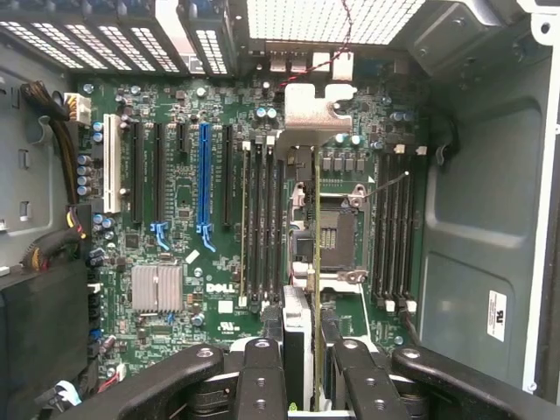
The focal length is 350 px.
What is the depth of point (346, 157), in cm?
31.8
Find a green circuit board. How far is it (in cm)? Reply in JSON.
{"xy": [149, 336], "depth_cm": 32.2}
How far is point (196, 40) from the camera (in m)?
0.230
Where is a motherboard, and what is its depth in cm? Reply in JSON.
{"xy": [203, 223], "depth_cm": 30.9}
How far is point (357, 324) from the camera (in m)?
0.331
